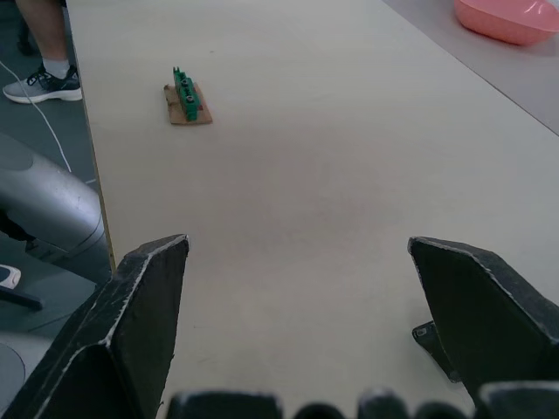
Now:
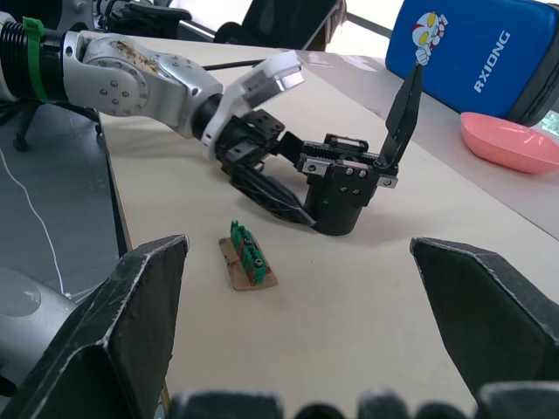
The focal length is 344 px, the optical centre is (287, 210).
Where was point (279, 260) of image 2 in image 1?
[219, 105]
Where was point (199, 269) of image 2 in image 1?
[143, 109]
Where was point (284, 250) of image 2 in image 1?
[226, 97]
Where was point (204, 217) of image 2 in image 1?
[155, 70]
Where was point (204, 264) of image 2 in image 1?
[148, 106]
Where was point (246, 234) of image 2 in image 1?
[186, 78]
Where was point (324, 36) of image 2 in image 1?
out of view
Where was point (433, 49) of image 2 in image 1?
out of view
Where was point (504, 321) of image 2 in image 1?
on the gripper
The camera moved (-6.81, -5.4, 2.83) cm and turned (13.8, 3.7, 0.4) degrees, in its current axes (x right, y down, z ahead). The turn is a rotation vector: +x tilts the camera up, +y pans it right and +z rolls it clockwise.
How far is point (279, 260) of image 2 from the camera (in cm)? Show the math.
Same point in image 1: (219, 105)
Lens distortion: small
Without the rotation = (219, 105) rotated by (-13.8, -3.7, -0.4) degrees = (198, 191)
Disparity in x = 198 − 279 = -81 px
Pixels from centre = 198 − 287 = -89 px
Depth = (focal length × move right − pixels from centre × move ahead) ÷ disparity = (344 × (-6.81) − (-89) × 2.83) ÷ (-81) = (-2342.64 − (-251.87)) ÷ (-81) = -2090.77 ÷ (-81) = 25.8 cm
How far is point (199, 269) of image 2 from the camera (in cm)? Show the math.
Same point in image 1: (143, 109)
Lens distortion: small
Without the rotation = (143, 109) rotated by (-13.8, -3.7, -0.4) degrees = (122, 194)
Disparity in x = 122 − 199 = -77 px
Pixels from centre = 122 − 287 = -165 px
Depth = (focal length × move right − pixels from centre × move ahead) ÷ disparity = (344 × (-6.81) − (-165) × 2.83) ÷ (-77) = (-2342.64 − (-466.95)) ÷ (-77) = -1875.69 ÷ (-77) = 24.4 cm
